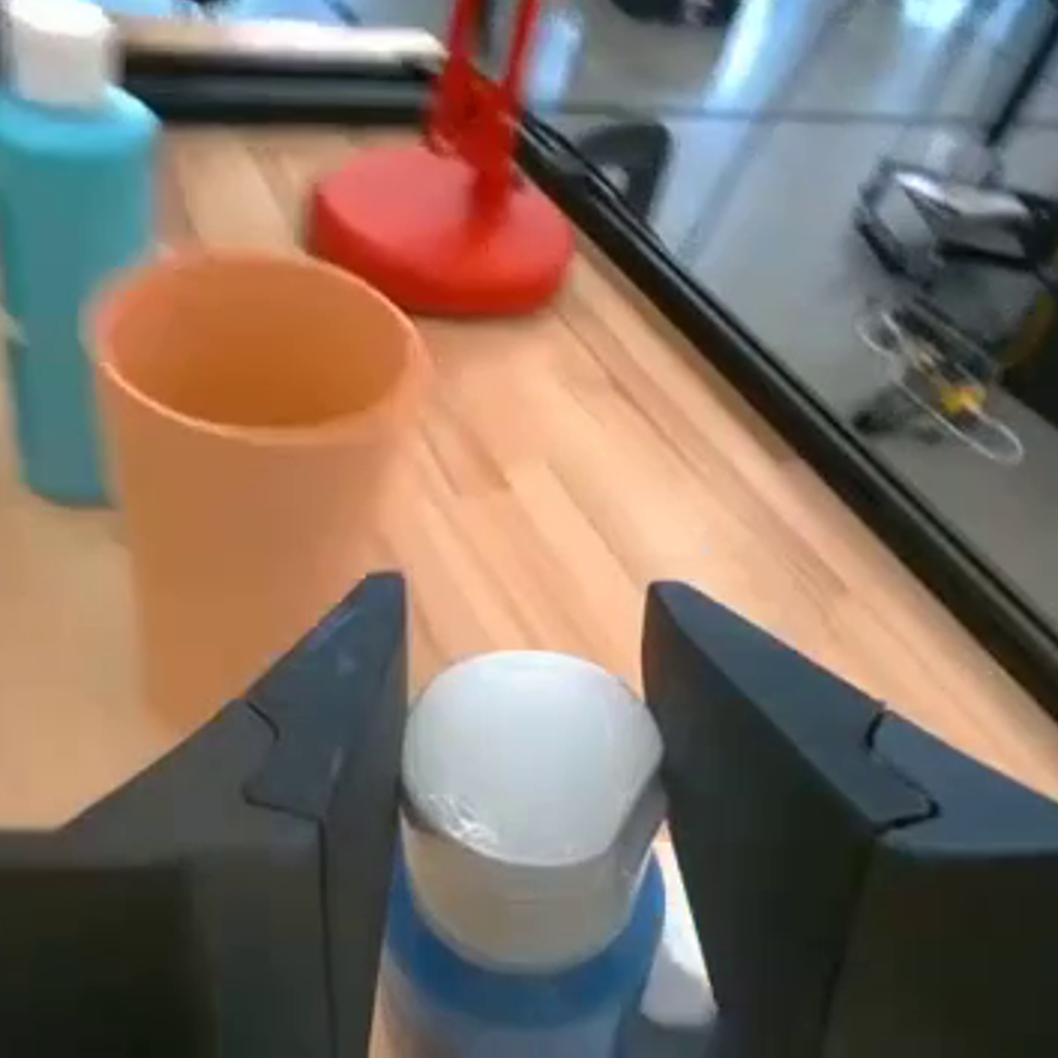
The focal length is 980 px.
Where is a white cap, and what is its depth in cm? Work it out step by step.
Location: (58, 52)
Edges: (4, 46), (115, 46)
Size in the image = 115 - 4 = 111 px
Physical size ≈ 2.8 cm
Depth = focal length · physical size / size in the image = 980 · 2.8 / 111 = 24.7 cm
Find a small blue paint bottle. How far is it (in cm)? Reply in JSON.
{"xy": [64, 133], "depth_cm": 26.5}
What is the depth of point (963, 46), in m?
4.34
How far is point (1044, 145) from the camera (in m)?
3.11
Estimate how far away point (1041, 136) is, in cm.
316.6
